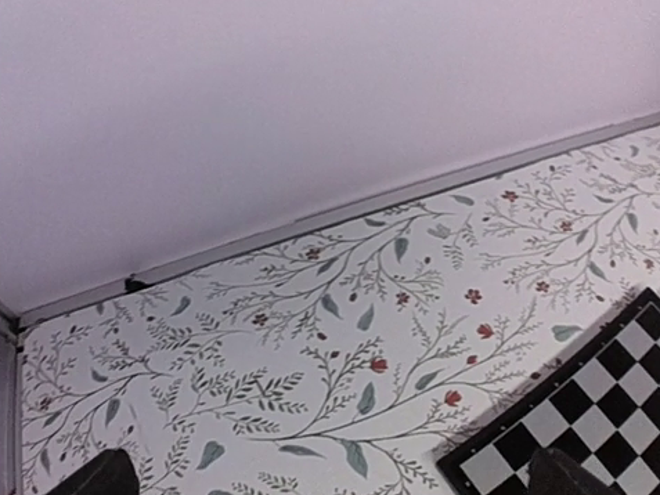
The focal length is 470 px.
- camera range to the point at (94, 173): 0.422 metres.
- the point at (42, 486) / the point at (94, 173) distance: 0.323 metres.
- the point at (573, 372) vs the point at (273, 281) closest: The point at (573, 372).
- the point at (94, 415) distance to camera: 0.419 metres.
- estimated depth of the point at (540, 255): 0.467 metres.
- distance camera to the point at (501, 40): 0.446 metres.
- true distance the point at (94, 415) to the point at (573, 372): 0.461 metres.
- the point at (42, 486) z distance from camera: 0.374 metres.
